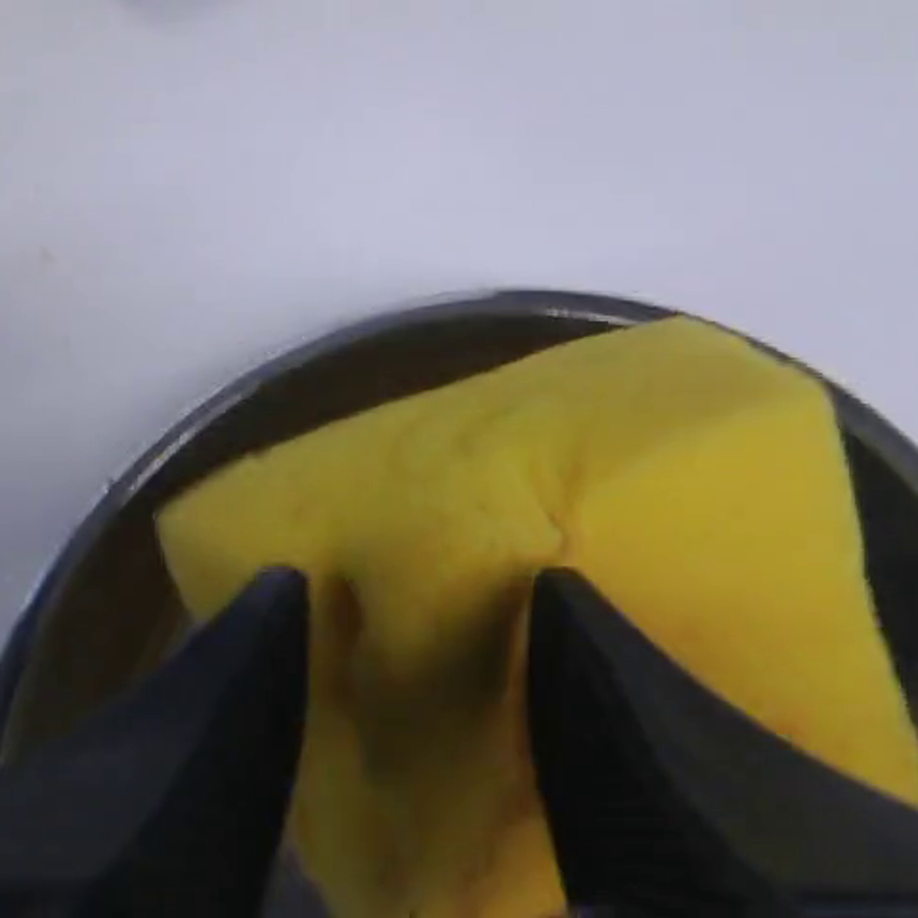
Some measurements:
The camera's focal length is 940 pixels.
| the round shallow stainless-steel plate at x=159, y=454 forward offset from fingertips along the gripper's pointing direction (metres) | 0.139 |
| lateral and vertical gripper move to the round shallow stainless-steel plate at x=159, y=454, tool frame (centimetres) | left: 6.8 / down: 2.5 |
